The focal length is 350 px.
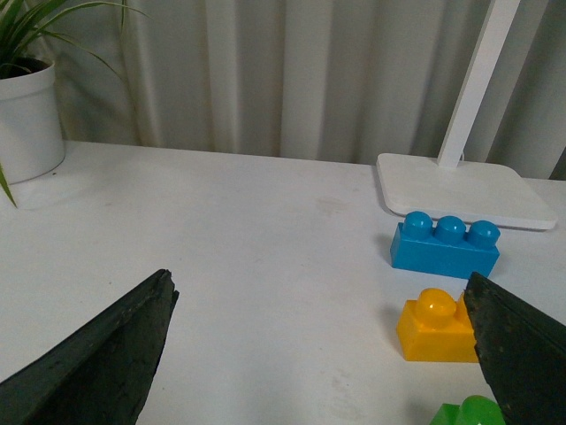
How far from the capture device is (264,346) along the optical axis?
0.295 m

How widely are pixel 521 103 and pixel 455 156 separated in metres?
0.191

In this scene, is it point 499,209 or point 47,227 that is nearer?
point 47,227

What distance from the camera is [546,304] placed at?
1.136ft

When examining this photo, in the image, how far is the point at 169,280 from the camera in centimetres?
9.6

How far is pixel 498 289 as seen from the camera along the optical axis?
0.296 ft

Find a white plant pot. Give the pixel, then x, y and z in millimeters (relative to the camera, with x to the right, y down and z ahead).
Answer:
(28, 119), at (-336, -129, 463)

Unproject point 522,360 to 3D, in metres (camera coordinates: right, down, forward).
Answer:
(0.054, 0.032, 0.078)

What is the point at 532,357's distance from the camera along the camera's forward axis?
0.076 metres

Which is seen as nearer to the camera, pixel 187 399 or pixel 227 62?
pixel 187 399

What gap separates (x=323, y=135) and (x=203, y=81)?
23.3cm

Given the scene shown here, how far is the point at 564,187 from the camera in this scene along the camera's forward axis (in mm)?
566

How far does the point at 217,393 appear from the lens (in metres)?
0.259

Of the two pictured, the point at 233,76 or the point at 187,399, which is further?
the point at 233,76

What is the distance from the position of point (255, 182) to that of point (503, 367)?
465 mm

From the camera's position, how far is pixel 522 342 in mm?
78

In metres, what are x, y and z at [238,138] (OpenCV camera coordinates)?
(-0.081, -0.144, 0.645)

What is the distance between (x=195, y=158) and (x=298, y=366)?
0.417 metres
